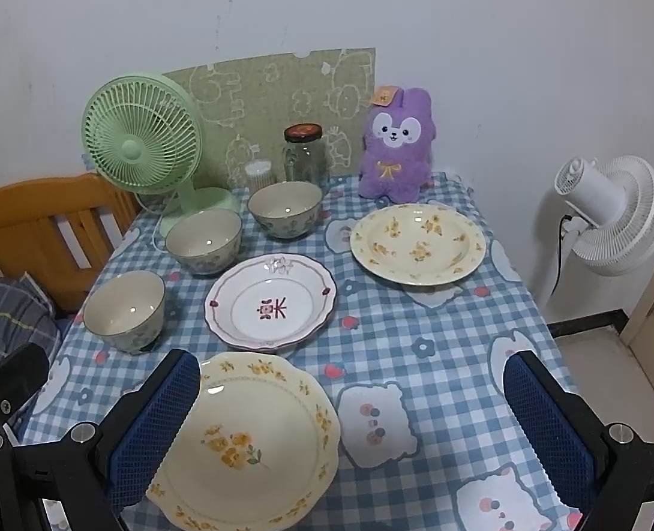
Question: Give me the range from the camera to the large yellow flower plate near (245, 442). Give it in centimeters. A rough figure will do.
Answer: 35 cm.

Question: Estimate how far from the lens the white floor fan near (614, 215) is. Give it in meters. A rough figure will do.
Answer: 0.61 m.

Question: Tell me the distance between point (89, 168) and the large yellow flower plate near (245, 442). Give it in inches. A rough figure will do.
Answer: 29 in.

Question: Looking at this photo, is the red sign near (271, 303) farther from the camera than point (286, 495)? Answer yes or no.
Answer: Yes.

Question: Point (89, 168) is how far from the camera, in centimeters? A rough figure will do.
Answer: 74 cm.

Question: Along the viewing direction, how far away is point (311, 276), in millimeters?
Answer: 523 mm.

